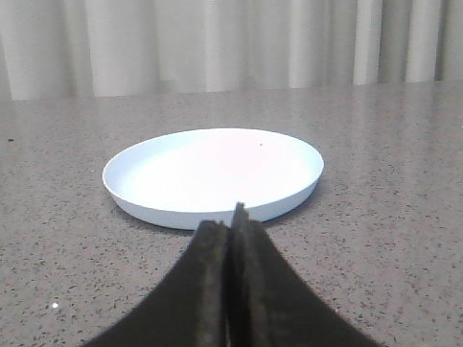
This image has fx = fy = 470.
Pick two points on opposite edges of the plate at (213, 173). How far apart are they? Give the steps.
Real size: about 17.4 cm
Opposite edges: (108, 189), (324, 164)
Size in pixels = sqrt((324 - 108)^2 + (189 - 164)^2) = 217 px
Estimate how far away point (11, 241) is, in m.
0.331
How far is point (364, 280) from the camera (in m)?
0.272
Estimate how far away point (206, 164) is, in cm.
45.1
